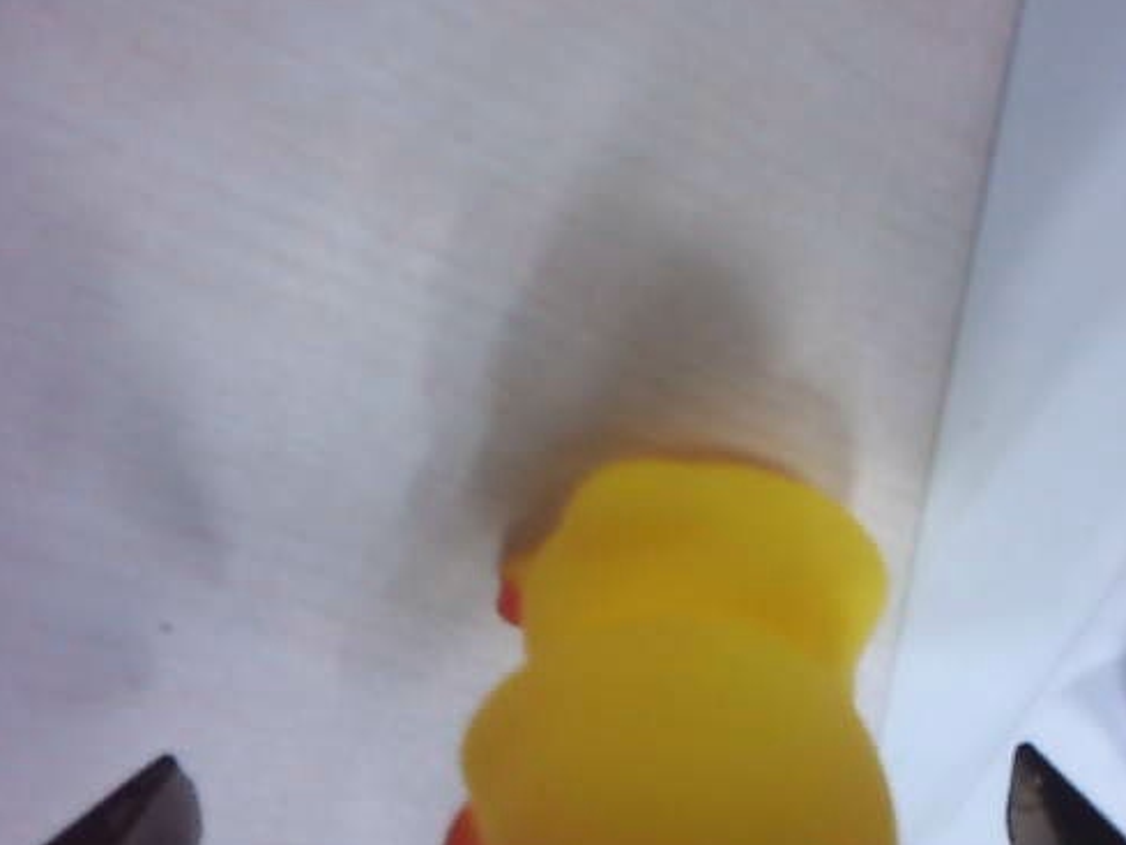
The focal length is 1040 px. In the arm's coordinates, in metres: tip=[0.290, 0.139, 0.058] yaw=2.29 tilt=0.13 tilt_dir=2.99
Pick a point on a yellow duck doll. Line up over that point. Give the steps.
Yellow duck doll: at (675, 760)
Where the gripper would land: (609, 574)
Offset right in the picture ≈ 0.006 m
Offset up in the picture ≈ 0.012 m, after correcting for the viewing angle (in raw pixels, the point is below the landing spot)
Picture right, in the arm's axes = (cos(yaw), sin(yaw)) = (cos(2.29), sin(2.29)) = (-0.659, 0.752)
Picture up, in the arm's axes = (-sin(yaw), cos(yaw)) = (-0.752, -0.659)
Move = offset right · picture right + offset up · picture up = 0.006 · (-0.659, 0.752) + 0.012 · (-0.752, -0.659) = (-0.013, -0.003) m
New position = tip + move = (0.290, 0.139) + (-0.013, -0.003) = (0.277, 0.136) m
Length of the move = √((-0.013)² + (-0.003)²) = 0.013 m
Lined up already (within 0.02 m)? 0.013 < 0.02, so yes
